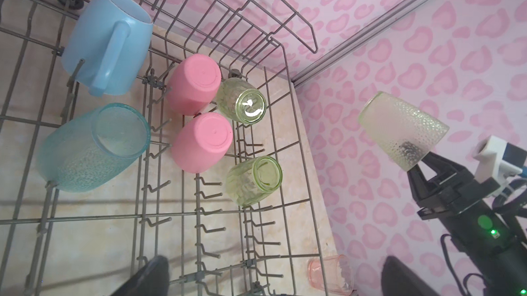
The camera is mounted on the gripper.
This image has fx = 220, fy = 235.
[request] To shift a zoomed-in viewing window from the frosted teal plastic tumbler at 89,149 over to the pebbled yellow-green translucent tumbler at 401,128, would the window move right or left?
1) right
2) left
[reply] 1)
[request] Explaining to a person looking back at the camera: is the pebbled yellow-green translucent tumbler at 401,128 on their right or left relative to the frosted teal plastic tumbler at 89,149?
1) right
2) left
[reply] 2)
